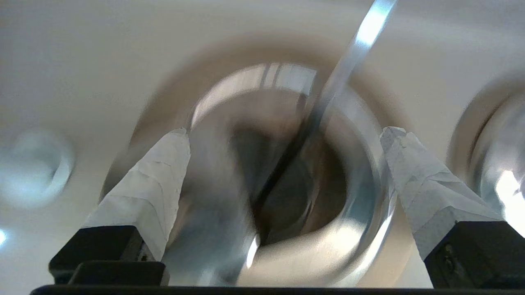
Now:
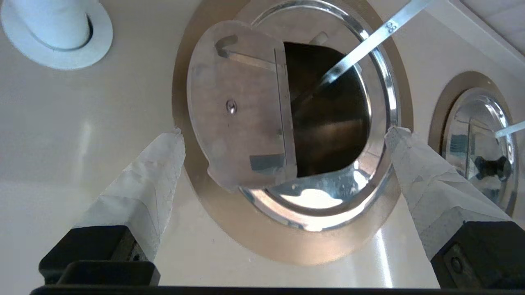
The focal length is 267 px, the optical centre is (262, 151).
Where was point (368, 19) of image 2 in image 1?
[323, 71]
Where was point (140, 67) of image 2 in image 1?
[93, 187]
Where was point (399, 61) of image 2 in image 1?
[374, 101]
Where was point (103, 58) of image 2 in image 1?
[64, 187]
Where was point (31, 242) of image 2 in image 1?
out of view
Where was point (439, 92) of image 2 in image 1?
[451, 117]
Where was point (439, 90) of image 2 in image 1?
[450, 115]
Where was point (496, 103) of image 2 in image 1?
out of view
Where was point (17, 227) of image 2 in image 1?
out of view
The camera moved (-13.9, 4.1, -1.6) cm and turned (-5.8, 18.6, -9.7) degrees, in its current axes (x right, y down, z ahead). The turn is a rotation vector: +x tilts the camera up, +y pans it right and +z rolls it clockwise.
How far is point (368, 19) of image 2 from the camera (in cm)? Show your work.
Same point in image 1: (323, 71)
Lens distortion: small
With the camera's turn undone = (323, 71) rotated by (5.8, -18.6, 9.7) degrees = (251, 48)
Disparity in x = 251 - 368 = -117 px
Pixels from centre = 251 - 262 = -11 px
Depth = (focal length · move right - pixels from centre · move ahead) / disparity = (267 · (-13.9) - (-11) · (-1.6)) / (-117) = (-3711.3 - 17.6) / (-117) = -3728.9 / (-117) = 31.9 cm
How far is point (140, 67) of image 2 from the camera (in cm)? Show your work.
Same point in image 1: (93, 187)
Lens distortion: small
With the camera's turn undone = (93, 187) rotated by (5.8, -18.6, 9.7) degrees = (-68, 120)
Disparity in x = -68 - 140 = -208 px
Pixels from centre = -68 - 262 = -330 px
Depth = (focal length · move right - pixels from centre · move ahead) / disparity = (267 · (-13.9) - (-330) · (-1.6)) / (-208) = (-3711.3 - 528) / (-208) = -4239.3 / (-208) = 20.4 cm
